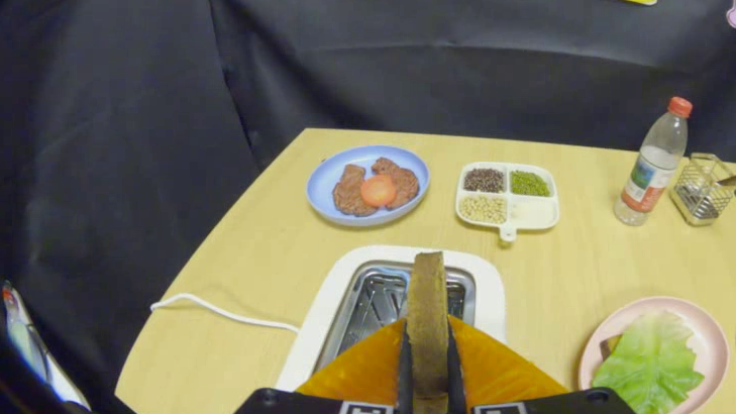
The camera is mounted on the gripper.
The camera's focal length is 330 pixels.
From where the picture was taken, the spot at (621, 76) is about 523 mm away.
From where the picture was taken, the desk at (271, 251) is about 447 mm away.
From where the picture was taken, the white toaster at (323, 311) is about 181 mm away.
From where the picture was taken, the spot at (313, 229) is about 480 mm away.
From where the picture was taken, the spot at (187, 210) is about 730 mm away.
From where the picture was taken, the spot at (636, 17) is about 411 mm away.
